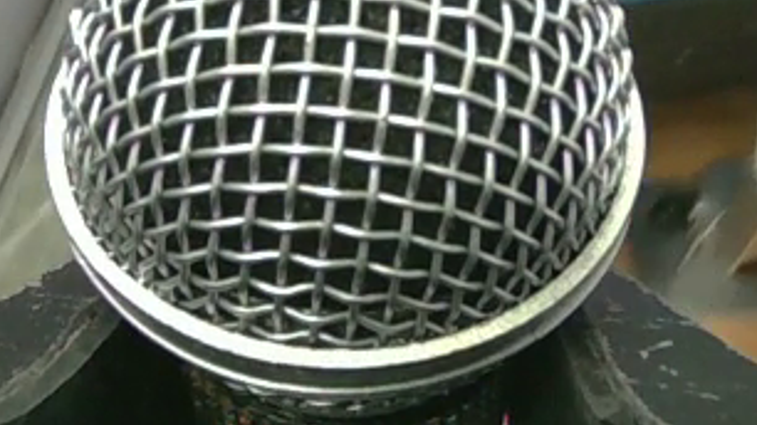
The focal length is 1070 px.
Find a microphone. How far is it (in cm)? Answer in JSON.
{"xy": [347, 107], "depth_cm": 8.2}
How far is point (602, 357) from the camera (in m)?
0.09
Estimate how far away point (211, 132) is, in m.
0.08
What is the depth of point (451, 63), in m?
0.08
